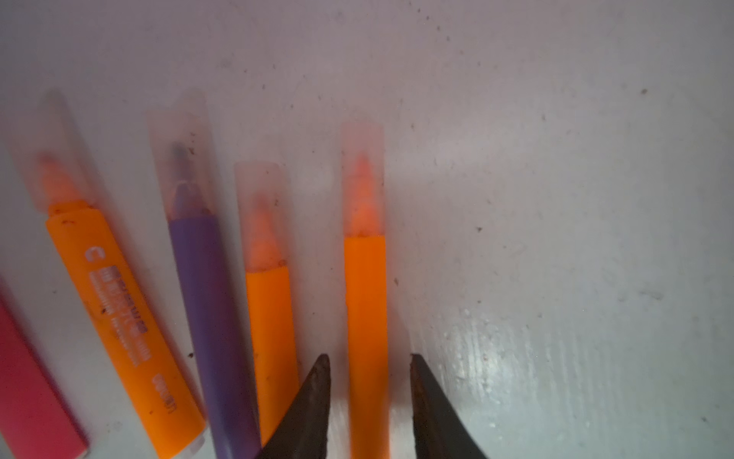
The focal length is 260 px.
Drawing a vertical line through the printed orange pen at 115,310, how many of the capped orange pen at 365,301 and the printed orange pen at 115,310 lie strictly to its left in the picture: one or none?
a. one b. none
b.
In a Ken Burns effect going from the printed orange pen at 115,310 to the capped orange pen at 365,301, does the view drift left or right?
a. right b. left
a.
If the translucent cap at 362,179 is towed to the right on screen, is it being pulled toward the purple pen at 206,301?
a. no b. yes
a.
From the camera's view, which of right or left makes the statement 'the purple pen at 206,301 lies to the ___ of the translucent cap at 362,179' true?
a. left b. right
a.
